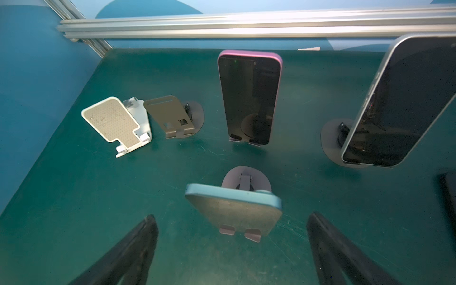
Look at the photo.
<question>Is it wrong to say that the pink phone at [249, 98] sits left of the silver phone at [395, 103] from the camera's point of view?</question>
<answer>no</answer>
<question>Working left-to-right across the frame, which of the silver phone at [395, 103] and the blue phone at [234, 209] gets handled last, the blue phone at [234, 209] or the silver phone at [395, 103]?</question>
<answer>the silver phone</answer>
